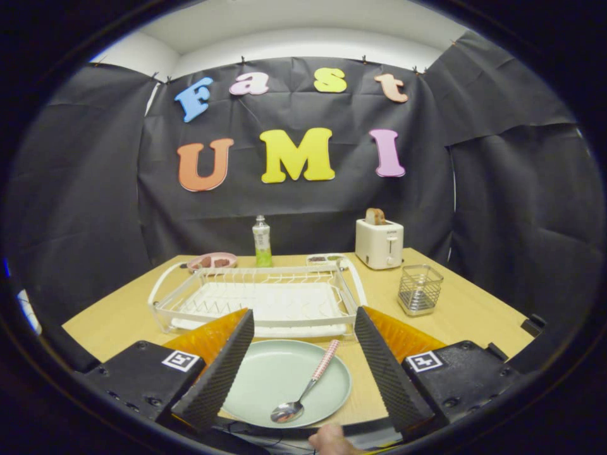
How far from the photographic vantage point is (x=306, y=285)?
0.536 m

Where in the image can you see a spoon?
(306, 392)

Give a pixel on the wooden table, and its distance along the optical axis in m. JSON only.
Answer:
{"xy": [467, 310], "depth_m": 0.302}

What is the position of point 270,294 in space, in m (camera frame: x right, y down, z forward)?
(-0.086, 0.194, 0.491)

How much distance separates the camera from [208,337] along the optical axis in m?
0.092

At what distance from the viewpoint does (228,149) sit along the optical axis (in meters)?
0.890

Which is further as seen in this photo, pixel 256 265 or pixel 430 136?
pixel 430 136

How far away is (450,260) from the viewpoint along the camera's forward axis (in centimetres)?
97.5

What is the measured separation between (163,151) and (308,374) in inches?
48.24

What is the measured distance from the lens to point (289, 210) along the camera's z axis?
0.957m

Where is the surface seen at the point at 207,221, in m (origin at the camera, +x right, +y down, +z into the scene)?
(-0.470, -0.037, 0.925)

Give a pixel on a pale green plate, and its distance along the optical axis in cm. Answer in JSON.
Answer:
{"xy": [265, 379], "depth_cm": 20.3}

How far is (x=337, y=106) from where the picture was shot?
0.895m

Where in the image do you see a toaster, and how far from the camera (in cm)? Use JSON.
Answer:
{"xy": [379, 242], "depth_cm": 63.2}

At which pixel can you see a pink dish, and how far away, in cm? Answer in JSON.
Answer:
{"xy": [213, 260], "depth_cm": 78.5}

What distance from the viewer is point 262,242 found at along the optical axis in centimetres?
70.2

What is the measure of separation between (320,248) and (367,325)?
87.1 cm

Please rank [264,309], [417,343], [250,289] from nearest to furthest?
[417,343]
[264,309]
[250,289]

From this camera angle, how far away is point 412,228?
985 millimetres

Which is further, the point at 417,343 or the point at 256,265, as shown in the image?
the point at 256,265

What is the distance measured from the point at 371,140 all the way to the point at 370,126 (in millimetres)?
99

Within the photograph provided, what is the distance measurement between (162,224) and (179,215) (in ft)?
0.447

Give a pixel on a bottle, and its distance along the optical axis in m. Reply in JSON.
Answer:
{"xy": [261, 241], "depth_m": 0.700}
